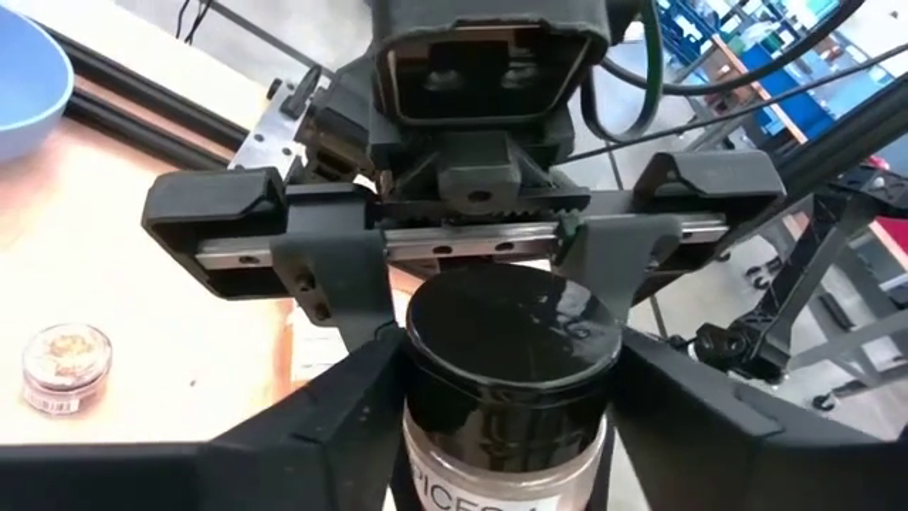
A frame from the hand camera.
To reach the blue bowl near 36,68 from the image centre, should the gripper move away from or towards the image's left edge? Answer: Towards
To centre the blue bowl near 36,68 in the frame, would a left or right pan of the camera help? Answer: Left
